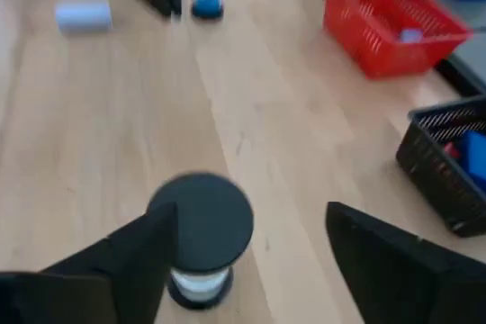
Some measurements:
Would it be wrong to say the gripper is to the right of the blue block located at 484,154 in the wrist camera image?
yes
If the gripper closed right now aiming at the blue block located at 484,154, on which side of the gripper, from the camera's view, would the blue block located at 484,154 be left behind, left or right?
right
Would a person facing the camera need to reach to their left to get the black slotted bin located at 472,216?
yes
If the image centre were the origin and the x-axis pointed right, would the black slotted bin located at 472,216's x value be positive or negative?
positive
